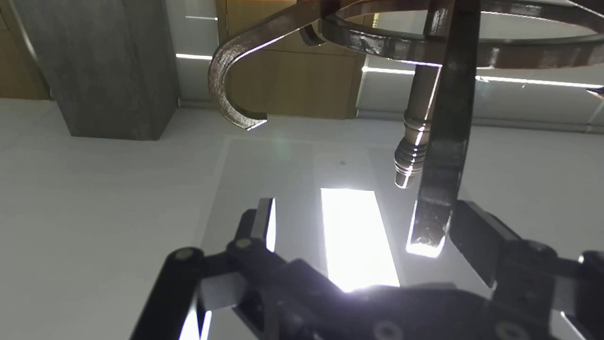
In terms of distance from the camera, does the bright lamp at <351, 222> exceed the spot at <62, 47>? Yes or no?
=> No.
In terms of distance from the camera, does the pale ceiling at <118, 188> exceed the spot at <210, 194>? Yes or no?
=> Yes.
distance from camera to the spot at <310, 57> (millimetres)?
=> 2341
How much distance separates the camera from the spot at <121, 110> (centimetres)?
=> 209.5
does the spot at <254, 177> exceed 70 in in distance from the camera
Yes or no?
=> No.
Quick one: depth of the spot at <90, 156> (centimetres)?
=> 203.8
